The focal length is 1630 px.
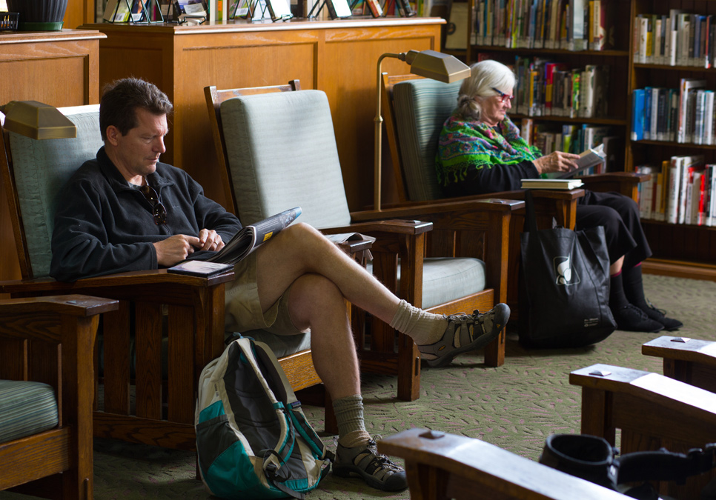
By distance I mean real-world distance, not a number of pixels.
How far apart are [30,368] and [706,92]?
210 inches

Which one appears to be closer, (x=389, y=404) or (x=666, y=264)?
(x=389, y=404)

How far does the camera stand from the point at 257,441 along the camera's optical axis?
3834mm

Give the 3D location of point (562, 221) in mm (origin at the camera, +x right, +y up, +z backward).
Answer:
(796, 113, -6337)

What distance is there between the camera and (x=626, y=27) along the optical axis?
359 inches

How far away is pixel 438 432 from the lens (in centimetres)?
242

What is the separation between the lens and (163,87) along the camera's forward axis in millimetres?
5458

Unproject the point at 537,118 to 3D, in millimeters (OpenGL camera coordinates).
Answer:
(1052, 771, -9561)

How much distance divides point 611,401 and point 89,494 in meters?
1.13

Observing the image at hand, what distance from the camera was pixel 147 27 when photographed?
540 centimetres

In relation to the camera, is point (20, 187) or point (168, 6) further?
point (168, 6)

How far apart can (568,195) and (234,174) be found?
58.8 inches

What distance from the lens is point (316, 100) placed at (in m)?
5.91

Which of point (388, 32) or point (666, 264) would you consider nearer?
point (388, 32)

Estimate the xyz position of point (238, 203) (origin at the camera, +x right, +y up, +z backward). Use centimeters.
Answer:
(-40, 16, -540)

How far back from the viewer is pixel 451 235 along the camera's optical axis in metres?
6.11

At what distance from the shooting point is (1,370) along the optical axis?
11.7 ft

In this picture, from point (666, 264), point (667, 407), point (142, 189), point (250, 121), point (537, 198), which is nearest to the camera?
point (667, 407)

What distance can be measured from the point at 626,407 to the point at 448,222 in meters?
2.96

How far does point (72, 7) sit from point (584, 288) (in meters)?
2.48

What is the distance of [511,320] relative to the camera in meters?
6.79

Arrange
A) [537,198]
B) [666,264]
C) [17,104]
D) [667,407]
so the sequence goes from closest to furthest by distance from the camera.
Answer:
[667,407] → [17,104] → [537,198] → [666,264]

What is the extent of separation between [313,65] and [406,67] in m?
1.15
